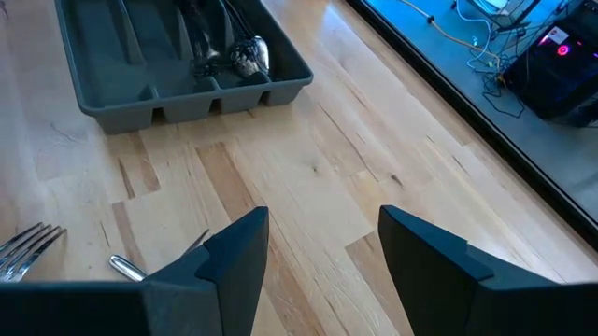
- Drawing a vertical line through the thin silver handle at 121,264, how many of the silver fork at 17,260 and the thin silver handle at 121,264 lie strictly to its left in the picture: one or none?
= one
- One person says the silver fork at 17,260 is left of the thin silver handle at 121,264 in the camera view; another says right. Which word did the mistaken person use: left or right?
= right
